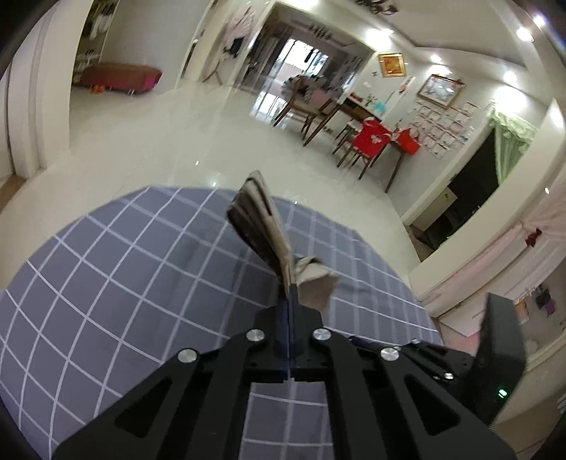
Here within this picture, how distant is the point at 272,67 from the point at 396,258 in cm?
443.4

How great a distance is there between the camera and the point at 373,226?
6.588 ft

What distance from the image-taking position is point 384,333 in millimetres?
206

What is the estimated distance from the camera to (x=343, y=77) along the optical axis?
3.54 metres

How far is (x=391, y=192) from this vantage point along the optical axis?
282.5cm

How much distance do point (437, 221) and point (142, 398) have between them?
349.2 cm

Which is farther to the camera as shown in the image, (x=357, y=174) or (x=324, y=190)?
(x=357, y=174)

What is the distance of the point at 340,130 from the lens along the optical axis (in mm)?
3533

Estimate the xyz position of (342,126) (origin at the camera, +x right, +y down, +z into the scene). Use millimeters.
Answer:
(1068, -2061, 3482)

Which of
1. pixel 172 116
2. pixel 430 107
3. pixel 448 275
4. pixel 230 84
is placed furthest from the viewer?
pixel 230 84

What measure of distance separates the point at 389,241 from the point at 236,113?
2.37 metres

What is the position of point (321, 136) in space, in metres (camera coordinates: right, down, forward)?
(0.607, -1.698, 3.249)

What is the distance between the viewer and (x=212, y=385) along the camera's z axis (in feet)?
0.17

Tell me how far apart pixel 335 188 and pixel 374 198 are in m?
0.72

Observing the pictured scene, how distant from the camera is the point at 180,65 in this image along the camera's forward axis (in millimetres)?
2021

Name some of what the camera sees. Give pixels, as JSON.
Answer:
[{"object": "folded newspaper", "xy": [262, 226]}, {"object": "low bench", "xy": [120, 76]}]

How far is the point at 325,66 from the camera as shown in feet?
11.38

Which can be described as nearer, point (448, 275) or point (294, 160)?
point (448, 275)
